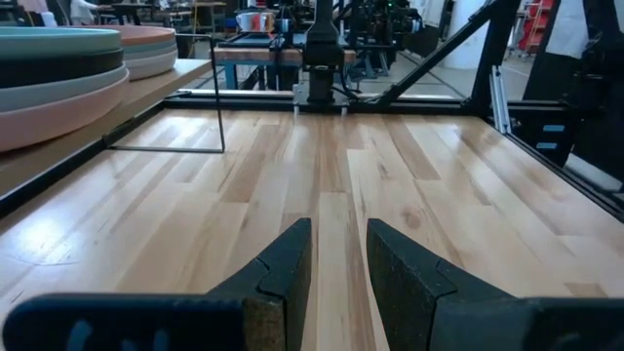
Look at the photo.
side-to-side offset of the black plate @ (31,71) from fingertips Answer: Left 15.1 cm.
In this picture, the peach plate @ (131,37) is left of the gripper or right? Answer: Left.
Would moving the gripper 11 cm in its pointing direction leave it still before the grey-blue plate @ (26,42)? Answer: No.
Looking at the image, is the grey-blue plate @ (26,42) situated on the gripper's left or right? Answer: Left.
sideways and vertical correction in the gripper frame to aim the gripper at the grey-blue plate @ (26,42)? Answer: Left 15.1 cm; up 6.5 cm.
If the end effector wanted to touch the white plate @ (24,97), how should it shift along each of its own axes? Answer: Left 15.4 cm; up 4.0 cm; forward 6.2 cm.
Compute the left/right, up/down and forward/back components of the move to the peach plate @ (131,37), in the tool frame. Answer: Left 19.3 cm; up 8.1 cm; forward 24.2 cm.
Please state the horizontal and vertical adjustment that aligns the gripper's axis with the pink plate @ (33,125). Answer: Left 15.7 cm; up 2.6 cm.
